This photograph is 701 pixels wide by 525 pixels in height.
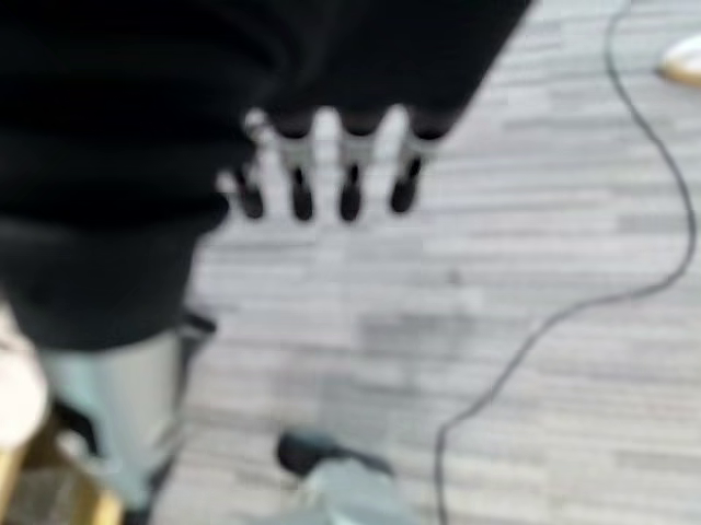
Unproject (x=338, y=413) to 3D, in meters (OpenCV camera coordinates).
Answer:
(0.009, 0.230, 0.589)

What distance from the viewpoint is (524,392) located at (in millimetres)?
532

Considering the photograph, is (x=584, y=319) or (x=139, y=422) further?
(x=584, y=319)

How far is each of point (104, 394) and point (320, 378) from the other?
53.8 centimetres

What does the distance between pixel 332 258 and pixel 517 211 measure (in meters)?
0.357

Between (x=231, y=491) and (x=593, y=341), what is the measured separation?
637 mm

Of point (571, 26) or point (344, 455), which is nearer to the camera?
point (344, 455)

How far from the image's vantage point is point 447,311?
605 mm

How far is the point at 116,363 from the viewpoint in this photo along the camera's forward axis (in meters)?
0.096

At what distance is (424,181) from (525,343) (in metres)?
0.365

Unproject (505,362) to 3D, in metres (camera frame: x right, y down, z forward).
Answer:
(0.274, 0.134, 0.553)

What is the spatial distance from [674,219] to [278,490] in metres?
0.794

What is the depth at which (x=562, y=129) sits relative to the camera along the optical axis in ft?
2.221

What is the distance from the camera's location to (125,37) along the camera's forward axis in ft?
0.171

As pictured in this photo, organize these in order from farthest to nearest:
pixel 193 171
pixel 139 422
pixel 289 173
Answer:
pixel 289 173 → pixel 139 422 → pixel 193 171

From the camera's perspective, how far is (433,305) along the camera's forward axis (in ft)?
2.015

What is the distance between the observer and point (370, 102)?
9.8 centimetres

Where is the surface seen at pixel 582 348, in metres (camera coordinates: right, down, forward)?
(0.383, 0.107, 0.534)

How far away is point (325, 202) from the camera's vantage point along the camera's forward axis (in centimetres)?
75.3

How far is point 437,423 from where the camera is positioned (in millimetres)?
546

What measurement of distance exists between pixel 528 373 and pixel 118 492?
556 millimetres

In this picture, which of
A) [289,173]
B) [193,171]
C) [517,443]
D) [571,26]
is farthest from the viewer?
[571,26]

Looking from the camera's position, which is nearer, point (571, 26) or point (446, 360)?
point (446, 360)
